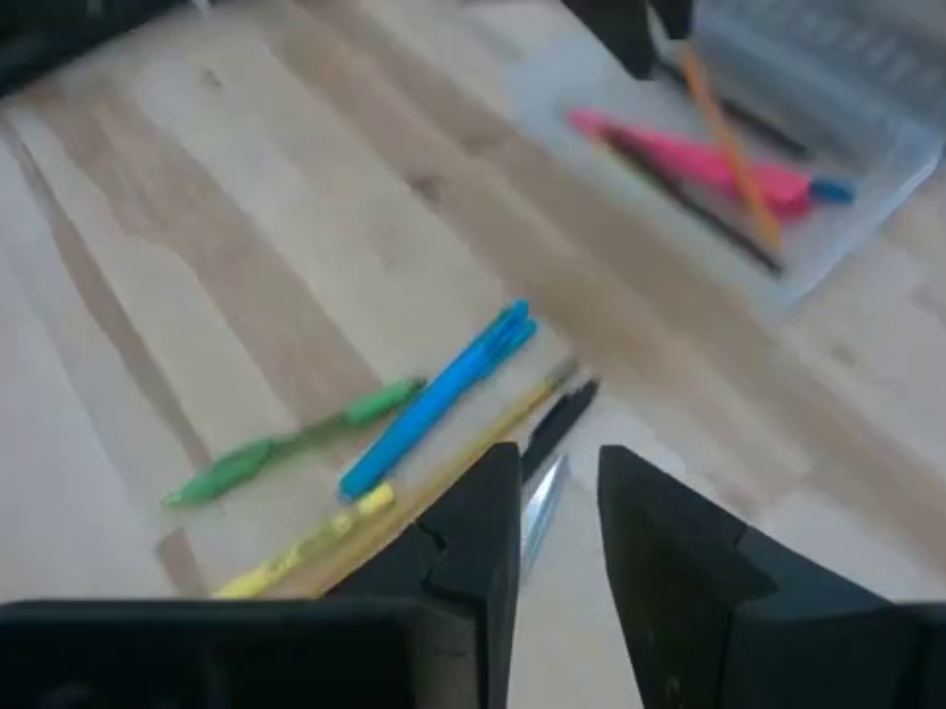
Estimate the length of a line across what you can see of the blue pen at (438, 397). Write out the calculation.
Physical size ~ 13.1 cm
Endpoints: (339, 494), (528, 312)
Size in the image = sqrt((528 - 339)**2 + (494 - 312)**2) = 262 px
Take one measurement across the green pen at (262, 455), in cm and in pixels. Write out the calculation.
Physical size ~ 14.1 cm
Endpoints: (163, 503), (423, 379)
Size in the image = sqrt((423 - 163)**2 + (503 - 379)**2) = 288 px
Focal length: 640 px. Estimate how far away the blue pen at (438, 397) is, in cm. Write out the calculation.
Distance = focal length * physical size / size in the image = 640 * 13.1 / 262 = 32.0 cm
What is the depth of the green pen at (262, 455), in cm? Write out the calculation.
Distance = focal length * physical size / size in the image = 640 * 14.1 / 288 = 31.3 cm
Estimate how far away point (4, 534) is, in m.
0.317
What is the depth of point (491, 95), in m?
0.429
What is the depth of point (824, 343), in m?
0.328
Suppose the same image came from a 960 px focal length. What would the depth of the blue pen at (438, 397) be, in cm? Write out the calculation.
Distance = focal length * physical size / size in the image = 960 * 13.1 / 262 = 48.0 cm
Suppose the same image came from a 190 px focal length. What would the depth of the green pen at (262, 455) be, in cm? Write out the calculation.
Distance = focal length * physical size / size in the image = 190 * 14.1 / 288 = 9.3 cm
